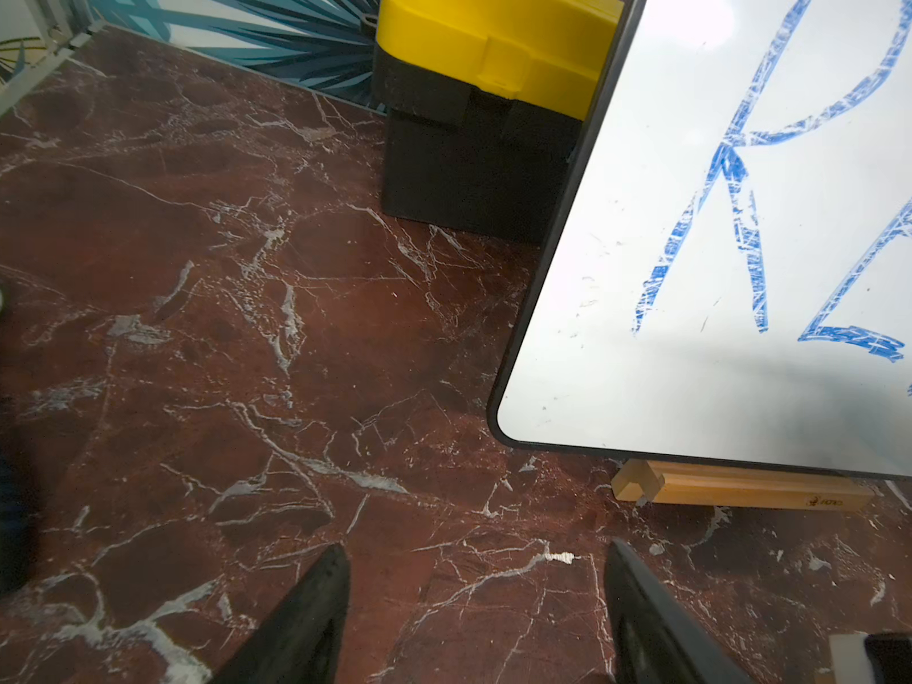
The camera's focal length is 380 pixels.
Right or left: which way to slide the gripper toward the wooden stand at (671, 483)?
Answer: Right
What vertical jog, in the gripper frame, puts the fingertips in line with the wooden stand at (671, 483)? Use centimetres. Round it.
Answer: 9 cm down
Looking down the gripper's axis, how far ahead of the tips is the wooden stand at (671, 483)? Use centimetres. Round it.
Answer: 11 cm
